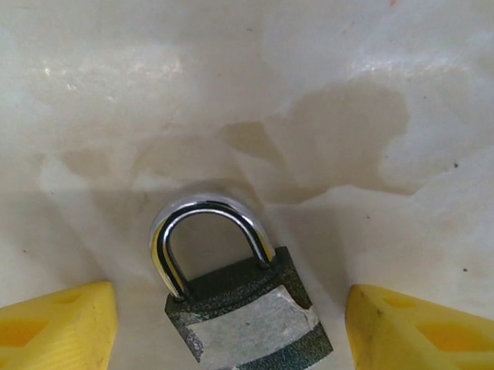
how much do we shift the wrist sideways to center the fingers on the dark padlock at x=249, y=320
In centimeters, please. Count right as positive.
Answer: 0.4
